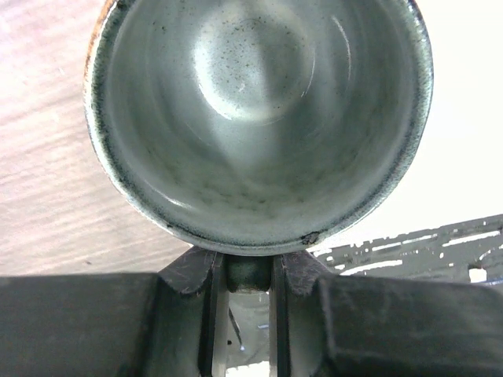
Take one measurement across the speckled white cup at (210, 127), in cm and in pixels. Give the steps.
Real size ≈ 8.2 cm
Edges: (89, 127), (423, 127)
Size in pixels = 423 - 89 = 334 px
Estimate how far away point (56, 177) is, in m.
0.243
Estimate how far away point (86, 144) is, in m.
0.232
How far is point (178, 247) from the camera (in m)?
0.256
